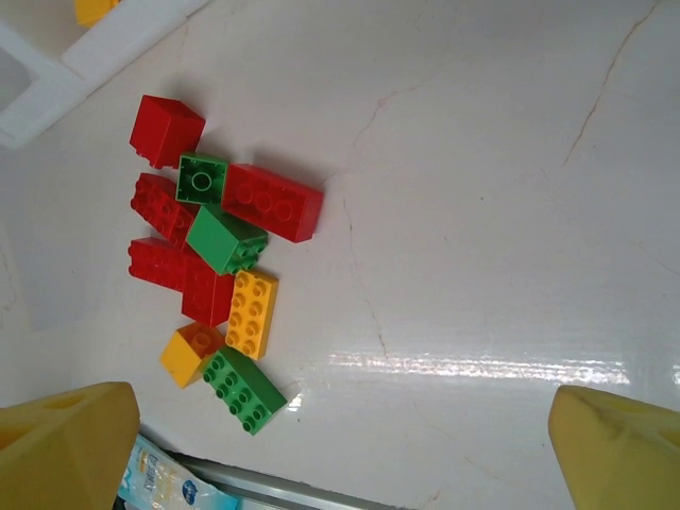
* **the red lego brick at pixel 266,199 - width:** 3 centimetres
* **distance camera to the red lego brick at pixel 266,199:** 26 centimetres
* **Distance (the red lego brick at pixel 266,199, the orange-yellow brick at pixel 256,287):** 7 centimetres
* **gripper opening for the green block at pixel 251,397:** 4 centimetres
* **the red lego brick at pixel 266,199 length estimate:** 7 centimetres
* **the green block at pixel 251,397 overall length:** 6 centimetres
